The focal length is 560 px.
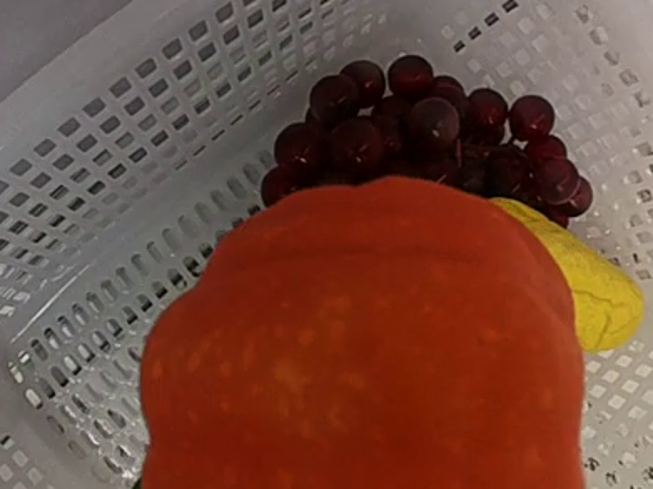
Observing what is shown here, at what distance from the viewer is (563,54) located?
0.685 feet

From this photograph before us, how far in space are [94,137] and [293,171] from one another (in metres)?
0.073

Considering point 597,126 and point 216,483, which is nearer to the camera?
point 216,483

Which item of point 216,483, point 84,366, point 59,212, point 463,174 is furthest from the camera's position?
point 84,366

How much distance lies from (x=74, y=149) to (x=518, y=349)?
16.2 cm

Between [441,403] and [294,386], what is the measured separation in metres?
0.017

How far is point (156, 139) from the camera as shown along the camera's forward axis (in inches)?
8.27

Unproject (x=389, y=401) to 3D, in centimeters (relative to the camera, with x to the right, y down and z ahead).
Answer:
(0.7, 1.8, 6.1)

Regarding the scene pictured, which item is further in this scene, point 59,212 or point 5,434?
point 5,434

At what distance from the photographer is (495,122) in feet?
0.762

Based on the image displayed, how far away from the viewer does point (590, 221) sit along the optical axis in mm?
257

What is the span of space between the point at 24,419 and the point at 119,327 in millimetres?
69

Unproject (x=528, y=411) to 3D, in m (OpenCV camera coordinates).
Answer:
(0.024, 0.020, 0.063)

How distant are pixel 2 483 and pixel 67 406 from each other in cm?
5.1

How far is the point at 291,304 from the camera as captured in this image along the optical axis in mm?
69

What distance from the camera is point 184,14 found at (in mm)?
160

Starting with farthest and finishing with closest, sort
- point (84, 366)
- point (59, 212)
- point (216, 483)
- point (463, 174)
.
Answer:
point (84, 366)
point (463, 174)
point (59, 212)
point (216, 483)

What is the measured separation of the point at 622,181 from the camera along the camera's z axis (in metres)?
0.227

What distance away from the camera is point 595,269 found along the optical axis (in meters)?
0.219

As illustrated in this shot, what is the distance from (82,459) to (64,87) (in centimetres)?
18.2

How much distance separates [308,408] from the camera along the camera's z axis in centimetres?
6.3

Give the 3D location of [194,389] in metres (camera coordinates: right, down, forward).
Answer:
(-0.017, 0.018, 0.068)

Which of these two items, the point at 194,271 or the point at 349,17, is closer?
the point at 349,17
